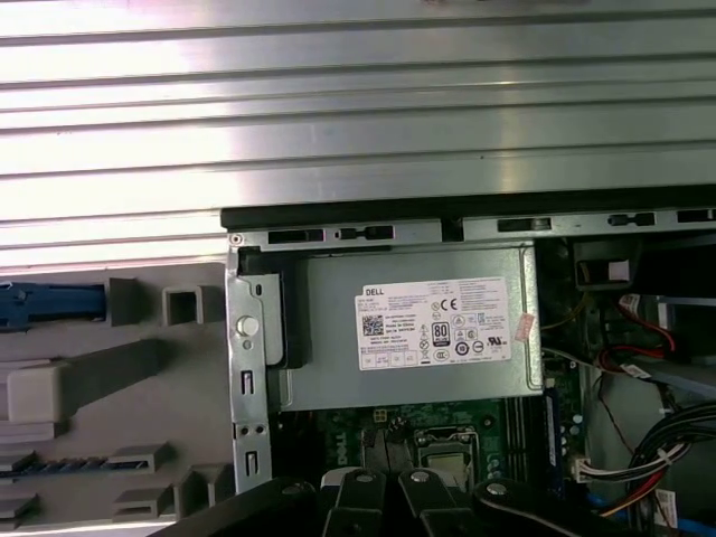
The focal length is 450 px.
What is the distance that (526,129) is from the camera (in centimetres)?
38.7

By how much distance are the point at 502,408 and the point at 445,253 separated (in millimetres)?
198

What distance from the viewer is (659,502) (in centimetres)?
32.7

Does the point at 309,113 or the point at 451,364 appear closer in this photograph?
the point at 451,364

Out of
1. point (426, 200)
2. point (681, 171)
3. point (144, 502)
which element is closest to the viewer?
point (426, 200)

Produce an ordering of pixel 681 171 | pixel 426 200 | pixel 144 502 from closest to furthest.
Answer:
pixel 426 200
pixel 144 502
pixel 681 171

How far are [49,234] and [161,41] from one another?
19.3 cm

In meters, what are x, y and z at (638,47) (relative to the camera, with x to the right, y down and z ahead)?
(0.251, -0.202, 0.390)

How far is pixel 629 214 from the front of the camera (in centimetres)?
21.8

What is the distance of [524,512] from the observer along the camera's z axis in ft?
0.300

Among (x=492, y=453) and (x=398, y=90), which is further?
(x=398, y=90)

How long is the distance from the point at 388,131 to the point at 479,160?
0.083 meters

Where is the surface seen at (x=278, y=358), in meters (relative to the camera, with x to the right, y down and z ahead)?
(-0.037, 0.040, 0.210)

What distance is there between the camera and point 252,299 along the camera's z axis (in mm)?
209

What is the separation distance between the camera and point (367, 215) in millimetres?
213

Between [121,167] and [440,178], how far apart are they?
10.87 inches

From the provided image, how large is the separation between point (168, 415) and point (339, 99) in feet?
1.006

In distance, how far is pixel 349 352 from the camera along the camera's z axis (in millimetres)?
222

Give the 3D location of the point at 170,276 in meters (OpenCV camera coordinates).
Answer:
(-0.157, 0.002, 0.374)

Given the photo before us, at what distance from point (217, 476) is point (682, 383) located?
33.6cm

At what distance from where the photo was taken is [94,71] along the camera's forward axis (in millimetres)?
382

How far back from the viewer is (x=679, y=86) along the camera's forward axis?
390 millimetres
